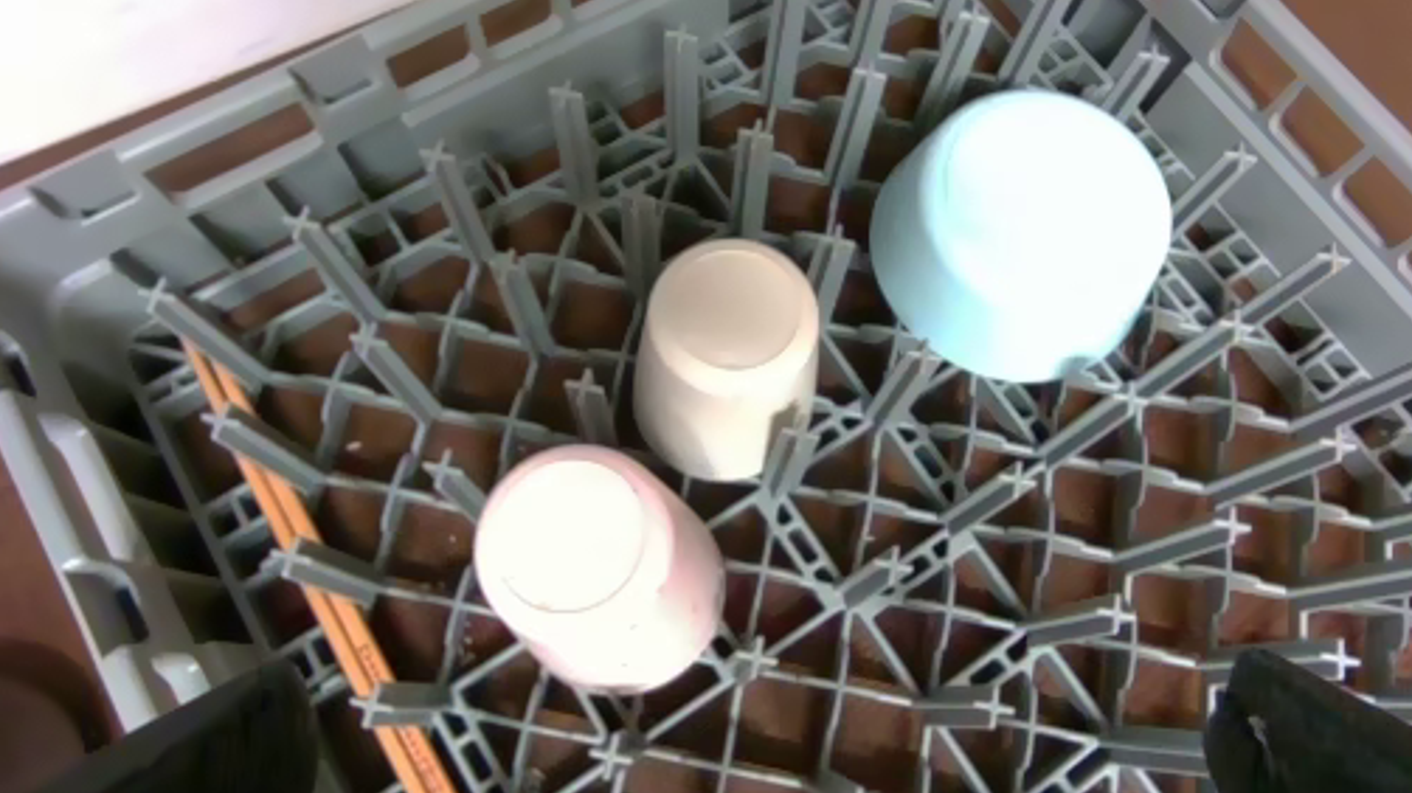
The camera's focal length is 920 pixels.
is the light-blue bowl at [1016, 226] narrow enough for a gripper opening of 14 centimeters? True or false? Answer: true
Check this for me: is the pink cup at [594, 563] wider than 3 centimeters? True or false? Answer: true
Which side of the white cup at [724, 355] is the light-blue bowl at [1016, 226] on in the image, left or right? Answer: right
